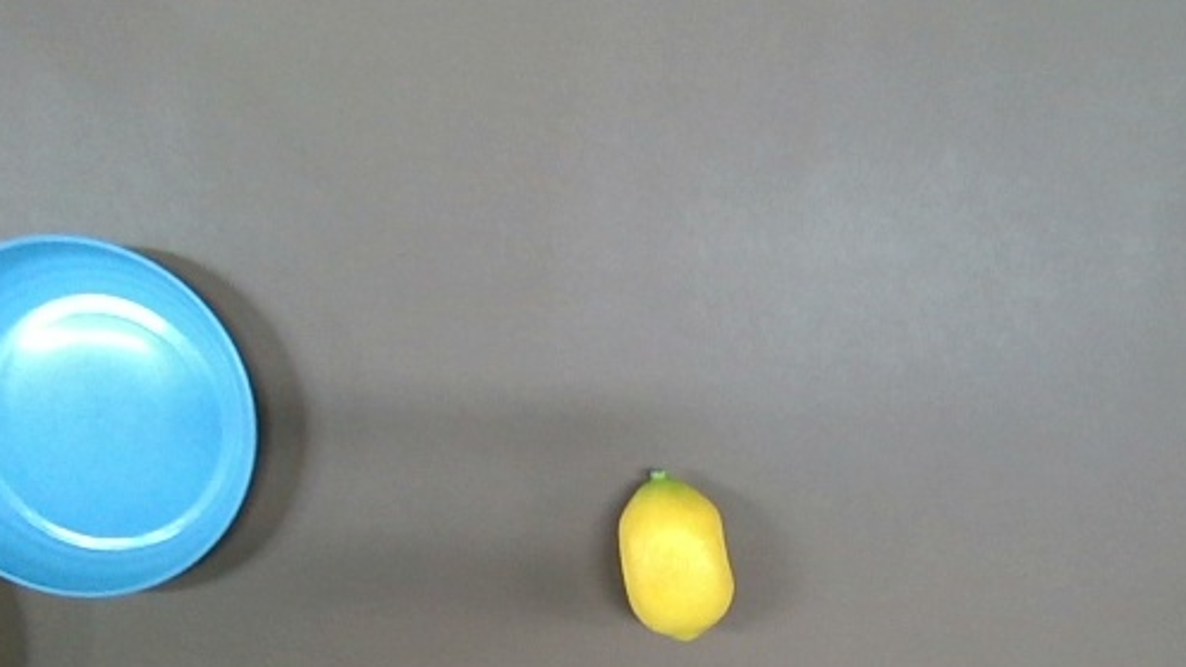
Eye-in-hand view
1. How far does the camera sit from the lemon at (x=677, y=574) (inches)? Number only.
18.8
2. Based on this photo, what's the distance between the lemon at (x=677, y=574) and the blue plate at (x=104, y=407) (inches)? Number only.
13.4
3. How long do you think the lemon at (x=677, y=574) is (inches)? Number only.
3.7
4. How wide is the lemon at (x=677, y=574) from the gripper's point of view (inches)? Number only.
2.1
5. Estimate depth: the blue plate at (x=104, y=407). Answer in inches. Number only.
20.3
